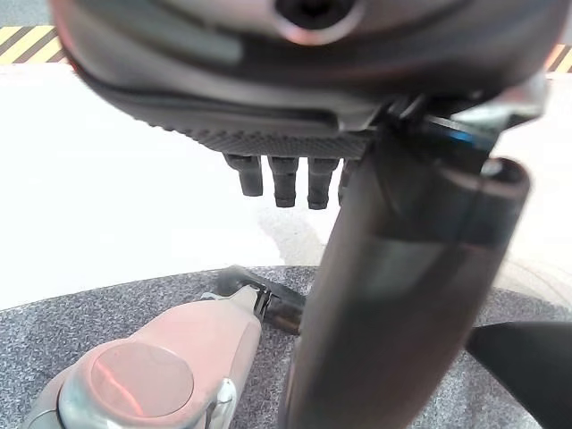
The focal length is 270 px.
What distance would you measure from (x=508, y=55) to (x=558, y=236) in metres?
0.759

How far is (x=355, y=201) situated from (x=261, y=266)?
461 mm

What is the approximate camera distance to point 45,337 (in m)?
0.452

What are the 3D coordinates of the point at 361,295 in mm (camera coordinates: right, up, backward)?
(14, -16, -62)

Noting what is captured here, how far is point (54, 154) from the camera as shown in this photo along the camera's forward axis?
1.625 feet

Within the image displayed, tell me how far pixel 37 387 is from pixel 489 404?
822mm

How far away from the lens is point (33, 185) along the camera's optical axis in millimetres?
484

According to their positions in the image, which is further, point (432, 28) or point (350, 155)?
point (350, 155)

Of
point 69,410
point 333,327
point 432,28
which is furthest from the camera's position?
point 69,410

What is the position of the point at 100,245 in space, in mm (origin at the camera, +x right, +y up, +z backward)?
(-355, -34, -485)

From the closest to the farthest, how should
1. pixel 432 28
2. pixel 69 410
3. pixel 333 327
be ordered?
pixel 432 28
pixel 333 327
pixel 69 410

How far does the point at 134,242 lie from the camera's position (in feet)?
1.619

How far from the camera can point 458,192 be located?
5.1 centimetres

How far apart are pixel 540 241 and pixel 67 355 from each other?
93.6cm

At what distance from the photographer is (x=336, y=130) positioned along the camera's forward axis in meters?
0.061

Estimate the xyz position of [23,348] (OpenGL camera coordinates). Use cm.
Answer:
(-46.2, -20.5, -44.6)

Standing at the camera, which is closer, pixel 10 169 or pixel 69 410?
pixel 69 410

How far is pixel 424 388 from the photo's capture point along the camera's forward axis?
0.068 m

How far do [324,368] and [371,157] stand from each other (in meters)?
0.057

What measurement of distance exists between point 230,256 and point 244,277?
55 mm

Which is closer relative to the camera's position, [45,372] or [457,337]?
[457,337]

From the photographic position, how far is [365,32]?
0.042 metres

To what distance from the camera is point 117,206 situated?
498 millimetres
